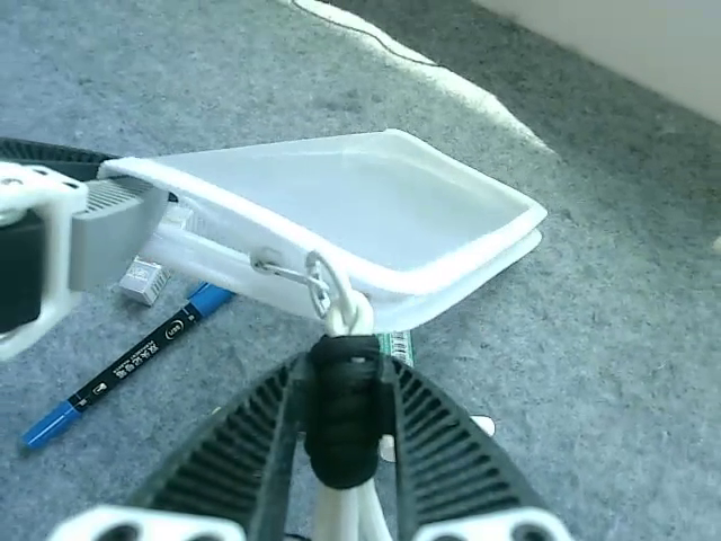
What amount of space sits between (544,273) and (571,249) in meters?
0.03

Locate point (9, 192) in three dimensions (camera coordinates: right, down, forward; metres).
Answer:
(-0.083, -0.018, 0.116)

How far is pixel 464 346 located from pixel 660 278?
132 millimetres

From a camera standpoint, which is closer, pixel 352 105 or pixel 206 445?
pixel 206 445

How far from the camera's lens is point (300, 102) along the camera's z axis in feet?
1.23

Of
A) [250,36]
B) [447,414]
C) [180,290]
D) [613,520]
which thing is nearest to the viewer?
[447,414]

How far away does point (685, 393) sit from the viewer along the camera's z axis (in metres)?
0.27

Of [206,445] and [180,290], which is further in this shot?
[180,290]

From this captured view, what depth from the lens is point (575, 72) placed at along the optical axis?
0.41m

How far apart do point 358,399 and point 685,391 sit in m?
0.23

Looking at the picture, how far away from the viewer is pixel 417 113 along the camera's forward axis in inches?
14.73

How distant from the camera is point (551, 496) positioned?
0.24 metres

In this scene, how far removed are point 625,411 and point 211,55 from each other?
379 millimetres

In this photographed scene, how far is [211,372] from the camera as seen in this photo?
266mm

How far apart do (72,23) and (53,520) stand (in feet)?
1.25

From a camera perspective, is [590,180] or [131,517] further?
[590,180]

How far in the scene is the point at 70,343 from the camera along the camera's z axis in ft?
0.89

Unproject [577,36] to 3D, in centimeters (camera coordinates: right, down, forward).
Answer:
(16.6, -19.0, 41.3)

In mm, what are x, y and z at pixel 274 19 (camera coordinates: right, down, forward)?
(-83, -211, 428)

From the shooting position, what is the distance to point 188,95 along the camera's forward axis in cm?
37.5

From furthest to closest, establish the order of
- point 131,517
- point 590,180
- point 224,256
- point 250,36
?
1. point 250,36
2. point 590,180
3. point 224,256
4. point 131,517

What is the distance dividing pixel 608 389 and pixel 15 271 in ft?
0.87

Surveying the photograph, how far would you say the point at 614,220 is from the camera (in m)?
0.33
